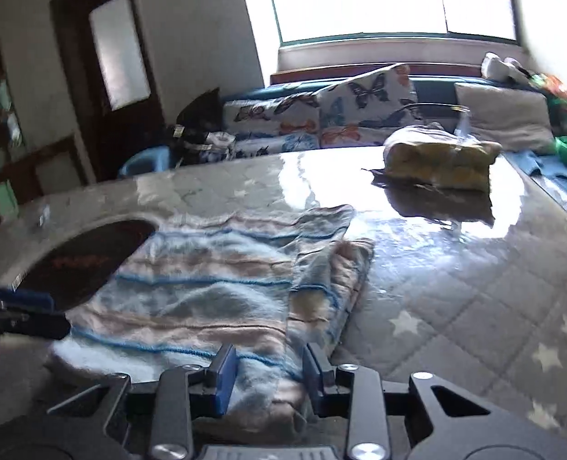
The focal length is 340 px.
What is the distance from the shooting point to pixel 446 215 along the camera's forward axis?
1.191 ft

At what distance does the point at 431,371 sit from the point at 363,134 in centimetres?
175.5

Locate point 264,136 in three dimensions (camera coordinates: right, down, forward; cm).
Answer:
(-10.8, -54.9, 194.5)

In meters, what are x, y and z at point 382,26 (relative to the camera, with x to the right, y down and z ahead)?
(0.811, -1.678, 2.334)

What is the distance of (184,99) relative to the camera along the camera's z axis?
7.230 ft

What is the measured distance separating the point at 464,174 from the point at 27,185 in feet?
11.854

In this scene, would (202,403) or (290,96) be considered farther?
(290,96)

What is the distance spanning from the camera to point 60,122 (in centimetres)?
241.4

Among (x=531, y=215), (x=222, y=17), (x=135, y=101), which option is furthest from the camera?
(x=135, y=101)

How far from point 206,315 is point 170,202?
36.4 cm

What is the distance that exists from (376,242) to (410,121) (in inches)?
65.22

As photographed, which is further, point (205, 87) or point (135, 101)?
point (135, 101)

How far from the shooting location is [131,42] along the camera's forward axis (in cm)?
232.6

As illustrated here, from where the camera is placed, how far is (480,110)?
162.0 cm

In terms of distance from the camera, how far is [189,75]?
6.926ft

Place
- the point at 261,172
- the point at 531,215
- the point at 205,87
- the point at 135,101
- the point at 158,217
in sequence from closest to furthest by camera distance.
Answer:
the point at 531,215, the point at 158,217, the point at 261,172, the point at 205,87, the point at 135,101

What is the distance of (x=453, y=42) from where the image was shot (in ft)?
6.993

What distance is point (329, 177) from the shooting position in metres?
0.522

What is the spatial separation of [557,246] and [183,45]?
235.7 centimetres

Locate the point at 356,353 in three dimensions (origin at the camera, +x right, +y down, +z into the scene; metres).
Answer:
(0.049, 0.081, 0.213)

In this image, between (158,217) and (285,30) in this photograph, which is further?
(285,30)

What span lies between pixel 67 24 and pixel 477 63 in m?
3.333

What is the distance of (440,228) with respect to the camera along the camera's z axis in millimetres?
340
